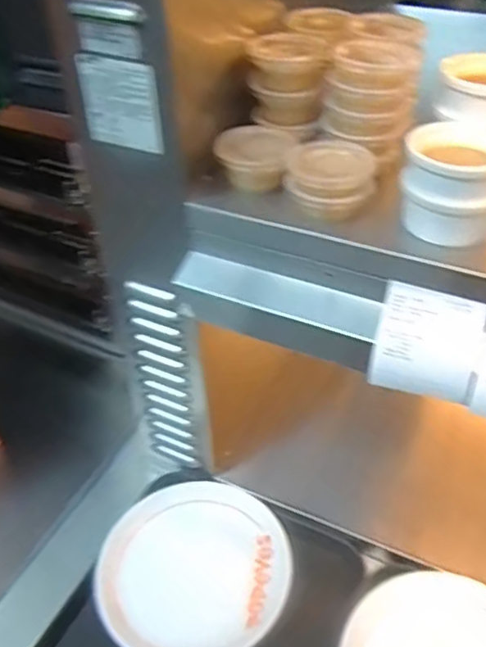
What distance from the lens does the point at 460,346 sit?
19.60 inches

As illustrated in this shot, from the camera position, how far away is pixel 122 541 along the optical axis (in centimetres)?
77.7

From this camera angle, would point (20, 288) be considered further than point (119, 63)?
Yes

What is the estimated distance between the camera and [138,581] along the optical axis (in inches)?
29.48

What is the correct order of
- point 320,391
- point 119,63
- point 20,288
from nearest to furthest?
point 119,63 < point 320,391 < point 20,288

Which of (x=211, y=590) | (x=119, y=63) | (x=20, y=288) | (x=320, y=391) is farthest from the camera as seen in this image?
(x=20, y=288)

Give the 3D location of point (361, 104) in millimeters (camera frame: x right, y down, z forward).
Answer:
(104, -191, 546)

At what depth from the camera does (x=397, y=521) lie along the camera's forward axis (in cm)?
80.9

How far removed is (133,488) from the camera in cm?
87.2

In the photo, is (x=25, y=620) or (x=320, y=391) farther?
(x=320, y=391)

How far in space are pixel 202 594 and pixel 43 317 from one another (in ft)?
1.808

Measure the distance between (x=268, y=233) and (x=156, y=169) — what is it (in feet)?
0.453

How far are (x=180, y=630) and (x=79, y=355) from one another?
499 millimetres

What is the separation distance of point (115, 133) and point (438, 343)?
0.329 metres

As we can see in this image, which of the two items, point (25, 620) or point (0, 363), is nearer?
point (25, 620)

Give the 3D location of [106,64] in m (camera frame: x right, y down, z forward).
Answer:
(-0.111, -0.210, 0.510)

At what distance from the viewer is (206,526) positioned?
0.791 metres

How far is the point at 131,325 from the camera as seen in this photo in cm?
71.0

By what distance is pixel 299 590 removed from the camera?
2.411 ft

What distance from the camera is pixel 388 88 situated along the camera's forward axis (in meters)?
0.538

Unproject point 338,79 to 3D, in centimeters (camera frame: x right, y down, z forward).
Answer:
(8.3, -21.1, 53.9)

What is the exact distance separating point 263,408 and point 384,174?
18.34 inches

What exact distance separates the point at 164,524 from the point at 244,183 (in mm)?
437
